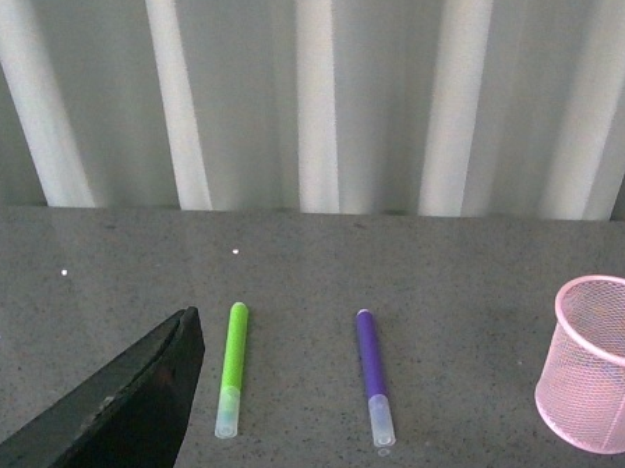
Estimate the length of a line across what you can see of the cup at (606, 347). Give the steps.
True span ~ 12.6 cm
Endpoints: (584, 449), (621, 279)
Span in the image = sqrt((621 - 584)**2 + (449 - 279)**2) = 174 px
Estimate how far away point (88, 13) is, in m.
0.573
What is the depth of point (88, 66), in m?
0.596
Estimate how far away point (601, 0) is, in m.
0.569
